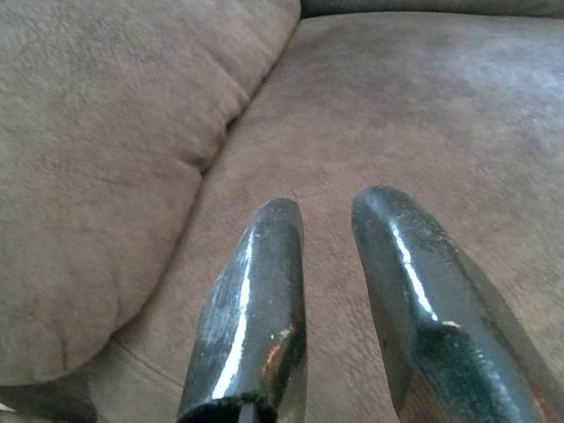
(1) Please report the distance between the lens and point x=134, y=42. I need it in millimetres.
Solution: 222 millimetres
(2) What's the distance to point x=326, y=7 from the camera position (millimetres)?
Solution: 509 millimetres
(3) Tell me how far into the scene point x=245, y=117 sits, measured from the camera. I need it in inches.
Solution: 12.4 inches
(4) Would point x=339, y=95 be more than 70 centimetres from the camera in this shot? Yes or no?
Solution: No
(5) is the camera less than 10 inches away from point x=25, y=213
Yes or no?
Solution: Yes
